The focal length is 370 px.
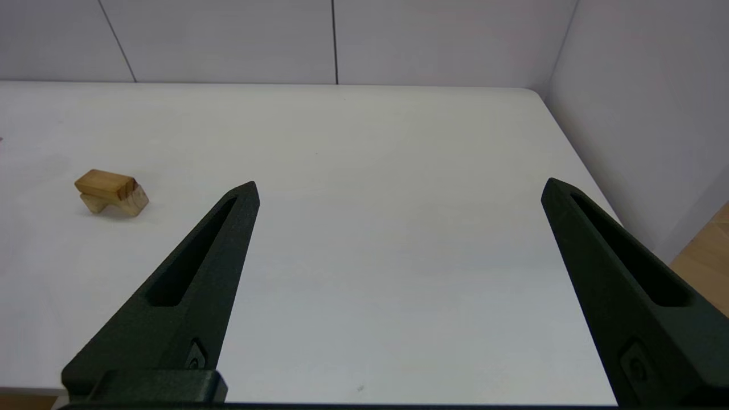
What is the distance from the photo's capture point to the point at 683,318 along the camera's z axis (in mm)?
72

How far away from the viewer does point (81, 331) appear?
0.322 m

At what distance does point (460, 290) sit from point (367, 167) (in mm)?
223

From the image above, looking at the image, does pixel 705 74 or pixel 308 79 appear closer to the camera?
pixel 705 74

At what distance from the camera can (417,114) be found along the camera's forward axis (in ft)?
2.043

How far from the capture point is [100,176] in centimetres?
42.2

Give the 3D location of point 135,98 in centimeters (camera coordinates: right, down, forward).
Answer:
(-42.4, -20.0, 67.4)

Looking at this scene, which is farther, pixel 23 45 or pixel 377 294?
pixel 23 45

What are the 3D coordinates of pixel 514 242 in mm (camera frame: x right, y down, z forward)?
(163, 39, 403)

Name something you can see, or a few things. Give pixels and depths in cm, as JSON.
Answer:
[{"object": "table", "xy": [398, 142], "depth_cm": 55.7}]

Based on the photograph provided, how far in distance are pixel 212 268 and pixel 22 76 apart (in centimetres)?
91.6

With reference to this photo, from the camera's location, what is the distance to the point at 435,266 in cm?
37.7

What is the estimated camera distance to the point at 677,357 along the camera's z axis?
6.6cm

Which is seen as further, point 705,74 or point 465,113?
point 465,113

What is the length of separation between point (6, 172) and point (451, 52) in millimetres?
689

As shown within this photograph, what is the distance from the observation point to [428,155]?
531mm

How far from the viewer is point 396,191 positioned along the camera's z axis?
1.542ft

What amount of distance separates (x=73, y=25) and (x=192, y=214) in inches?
18.86
